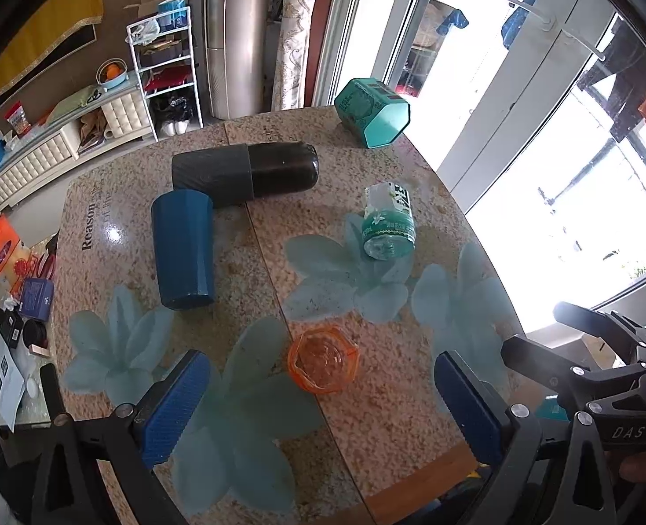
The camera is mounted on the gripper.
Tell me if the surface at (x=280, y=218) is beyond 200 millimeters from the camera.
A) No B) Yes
B
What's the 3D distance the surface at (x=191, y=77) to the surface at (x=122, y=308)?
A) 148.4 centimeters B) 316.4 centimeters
A
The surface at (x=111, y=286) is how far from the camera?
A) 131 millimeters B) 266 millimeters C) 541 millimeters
B
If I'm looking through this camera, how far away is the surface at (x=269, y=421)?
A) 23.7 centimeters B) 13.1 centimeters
A
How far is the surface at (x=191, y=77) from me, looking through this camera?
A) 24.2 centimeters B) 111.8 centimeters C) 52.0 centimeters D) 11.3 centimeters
B
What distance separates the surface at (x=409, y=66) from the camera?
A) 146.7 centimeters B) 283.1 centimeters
A
